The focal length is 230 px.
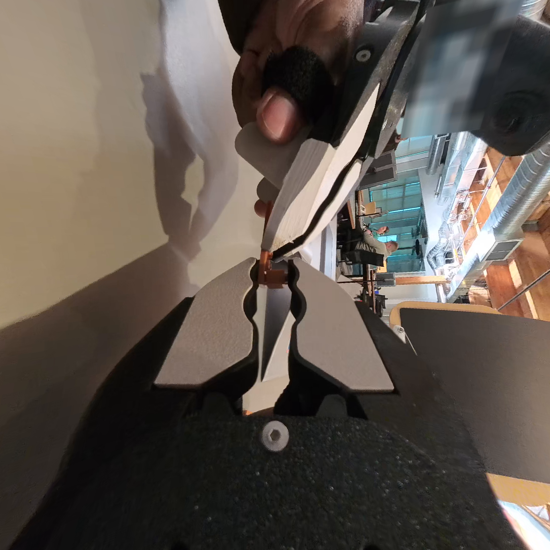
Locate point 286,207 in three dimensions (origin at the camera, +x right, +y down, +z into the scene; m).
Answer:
(0.005, -0.032, 0.109)

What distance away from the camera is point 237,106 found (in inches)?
6.19

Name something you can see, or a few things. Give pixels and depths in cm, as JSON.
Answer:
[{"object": "small brown block", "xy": [272, 276], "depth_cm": 12.3}]

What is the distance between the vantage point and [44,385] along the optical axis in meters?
0.093

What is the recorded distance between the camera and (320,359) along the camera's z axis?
2.80 inches

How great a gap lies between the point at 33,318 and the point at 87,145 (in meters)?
0.083

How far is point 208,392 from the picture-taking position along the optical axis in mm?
63

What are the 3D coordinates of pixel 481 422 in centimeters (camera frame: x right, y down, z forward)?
(38.1, 27.1, 42.6)

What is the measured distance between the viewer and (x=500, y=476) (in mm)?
391

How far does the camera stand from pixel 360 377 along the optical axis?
0.067 meters

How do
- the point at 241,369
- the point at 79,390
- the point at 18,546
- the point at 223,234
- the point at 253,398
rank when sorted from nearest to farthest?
the point at 18,546, the point at 241,369, the point at 79,390, the point at 223,234, the point at 253,398

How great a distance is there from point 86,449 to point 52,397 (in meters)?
0.068

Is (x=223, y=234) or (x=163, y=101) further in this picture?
(x=223, y=234)

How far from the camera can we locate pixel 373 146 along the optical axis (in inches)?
5.93

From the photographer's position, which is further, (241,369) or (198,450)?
(241,369)

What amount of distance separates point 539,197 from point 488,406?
3.855 m

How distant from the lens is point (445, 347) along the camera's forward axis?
485 millimetres

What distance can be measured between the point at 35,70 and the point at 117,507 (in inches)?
6.08
